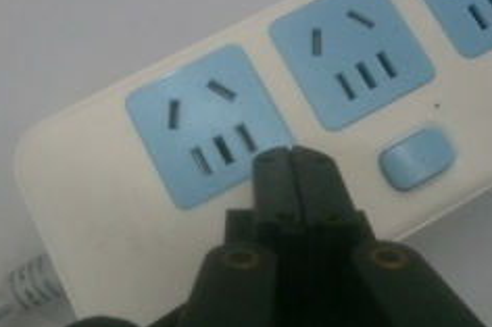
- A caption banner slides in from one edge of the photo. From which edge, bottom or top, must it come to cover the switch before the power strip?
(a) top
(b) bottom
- b
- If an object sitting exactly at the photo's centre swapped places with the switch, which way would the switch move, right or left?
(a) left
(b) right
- a
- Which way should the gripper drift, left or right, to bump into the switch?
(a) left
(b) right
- b
